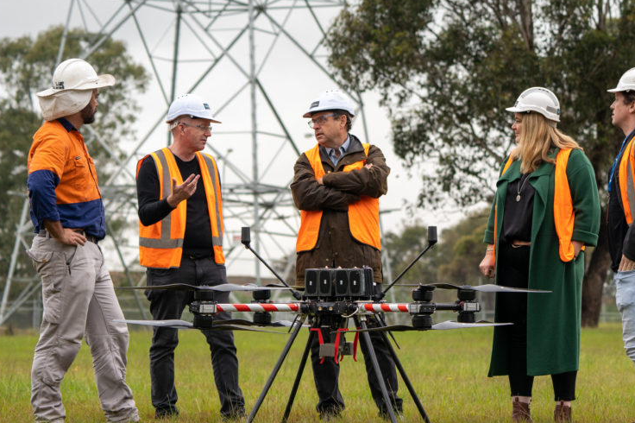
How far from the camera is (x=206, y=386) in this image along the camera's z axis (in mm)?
17377

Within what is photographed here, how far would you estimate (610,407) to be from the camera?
46.1 ft

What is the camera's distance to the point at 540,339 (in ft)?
39.6

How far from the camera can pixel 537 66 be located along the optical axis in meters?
38.2

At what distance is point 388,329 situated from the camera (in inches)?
382

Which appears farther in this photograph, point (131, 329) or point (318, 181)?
point (131, 329)

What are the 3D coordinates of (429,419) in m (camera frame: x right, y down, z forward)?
(0.68, 1.26, 11.72)

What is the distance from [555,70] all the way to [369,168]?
26.0 m

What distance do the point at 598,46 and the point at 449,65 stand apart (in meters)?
4.45

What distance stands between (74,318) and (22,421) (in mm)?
1183

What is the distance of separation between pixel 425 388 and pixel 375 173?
4.53 metres

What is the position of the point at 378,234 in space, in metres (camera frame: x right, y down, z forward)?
(0.41, 0.15, 12.93)

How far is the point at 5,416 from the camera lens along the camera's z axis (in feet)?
43.6

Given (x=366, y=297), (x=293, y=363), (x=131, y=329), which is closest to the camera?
(x=366, y=297)

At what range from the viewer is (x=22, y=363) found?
23.1 metres

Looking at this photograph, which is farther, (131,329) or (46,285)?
(131,329)

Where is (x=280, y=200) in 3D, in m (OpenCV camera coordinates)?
(-0.89, -0.26, 47.20)

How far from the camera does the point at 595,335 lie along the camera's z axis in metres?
38.1

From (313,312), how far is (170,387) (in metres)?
3.62

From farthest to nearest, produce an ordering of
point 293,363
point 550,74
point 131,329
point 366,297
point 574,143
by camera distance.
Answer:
point 131,329 → point 550,74 → point 293,363 → point 574,143 → point 366,297

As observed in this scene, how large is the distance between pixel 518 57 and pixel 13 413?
1032 inches

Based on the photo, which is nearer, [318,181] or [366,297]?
[366,297]

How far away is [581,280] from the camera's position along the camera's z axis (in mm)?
12528
